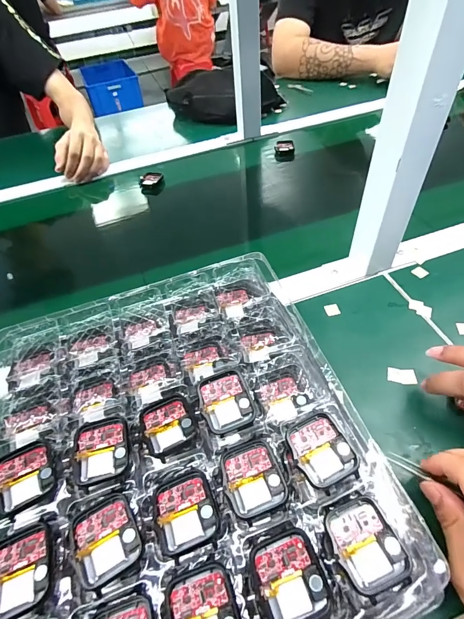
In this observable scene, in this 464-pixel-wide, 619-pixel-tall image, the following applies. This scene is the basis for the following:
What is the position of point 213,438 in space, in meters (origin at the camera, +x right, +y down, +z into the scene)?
(-0.013, 0.093, 0.243)

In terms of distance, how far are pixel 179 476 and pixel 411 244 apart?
423 mm

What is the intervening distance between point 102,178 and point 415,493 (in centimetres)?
70.8

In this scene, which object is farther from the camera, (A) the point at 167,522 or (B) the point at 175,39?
(B) the point at 175,39

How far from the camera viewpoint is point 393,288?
0.420 m

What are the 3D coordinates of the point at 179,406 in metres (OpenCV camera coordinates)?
(-0.040, 0.075, 0.260)

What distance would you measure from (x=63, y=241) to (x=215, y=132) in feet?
2.367

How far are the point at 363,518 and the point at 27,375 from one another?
0.927ft

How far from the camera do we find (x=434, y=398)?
12.97 inches

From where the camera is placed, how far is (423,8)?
0.821 ft

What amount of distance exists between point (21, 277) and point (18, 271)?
0.022m

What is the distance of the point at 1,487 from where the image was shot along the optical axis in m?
0.223

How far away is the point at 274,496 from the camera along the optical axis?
217mm

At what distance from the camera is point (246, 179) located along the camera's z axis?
0.777m

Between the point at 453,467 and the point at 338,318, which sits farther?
the point at 338,318

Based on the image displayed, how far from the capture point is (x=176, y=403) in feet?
0.859

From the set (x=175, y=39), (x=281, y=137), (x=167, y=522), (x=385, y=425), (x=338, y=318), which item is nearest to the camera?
(x=167, y=522)

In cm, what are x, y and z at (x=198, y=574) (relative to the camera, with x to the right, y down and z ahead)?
(-1.9, 15.1, 19.2)

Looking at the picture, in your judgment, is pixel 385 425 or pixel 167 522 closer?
pixel 167 522

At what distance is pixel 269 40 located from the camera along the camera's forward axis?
0.975 meters

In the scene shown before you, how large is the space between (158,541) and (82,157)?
654 millimetres

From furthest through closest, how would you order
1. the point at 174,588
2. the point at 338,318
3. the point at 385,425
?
the point at 338,318 → the point at 385,425 → the point at 174,588

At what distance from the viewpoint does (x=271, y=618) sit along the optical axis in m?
0.182
